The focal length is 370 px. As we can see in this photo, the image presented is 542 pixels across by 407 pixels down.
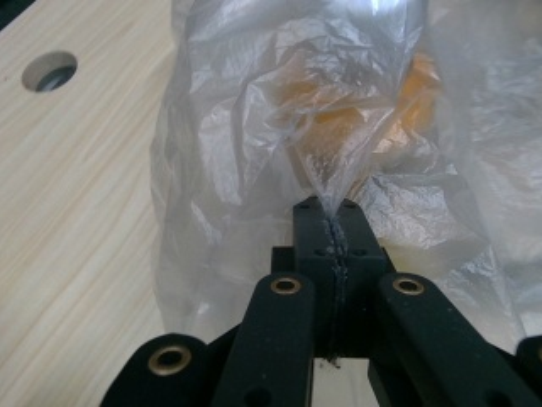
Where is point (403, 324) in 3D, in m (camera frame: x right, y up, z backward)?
(0.023, -0.021, -0.062)

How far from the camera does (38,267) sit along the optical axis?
254mm

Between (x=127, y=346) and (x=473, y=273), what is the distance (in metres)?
0.20

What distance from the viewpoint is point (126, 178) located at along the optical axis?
0.908 ft

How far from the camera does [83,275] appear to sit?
24.7 cm

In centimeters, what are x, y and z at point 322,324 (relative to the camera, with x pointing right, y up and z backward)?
(1.2, -2.8, -8.3)

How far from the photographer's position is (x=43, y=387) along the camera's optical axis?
0.22m

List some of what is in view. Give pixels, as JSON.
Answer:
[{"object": "bag film", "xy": [337, 192]}]

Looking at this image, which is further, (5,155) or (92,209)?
(5,155)

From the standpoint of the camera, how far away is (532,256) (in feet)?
0.66

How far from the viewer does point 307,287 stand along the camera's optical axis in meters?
0.07

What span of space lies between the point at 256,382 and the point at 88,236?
242mm

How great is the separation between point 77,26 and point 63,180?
17.5 centimetres

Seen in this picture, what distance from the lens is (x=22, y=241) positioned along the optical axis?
0.26 metres

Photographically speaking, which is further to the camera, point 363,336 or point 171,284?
point 171,284

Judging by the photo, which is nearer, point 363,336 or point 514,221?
point 363,336

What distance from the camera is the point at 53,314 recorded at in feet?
0.78

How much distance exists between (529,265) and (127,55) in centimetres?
35.0
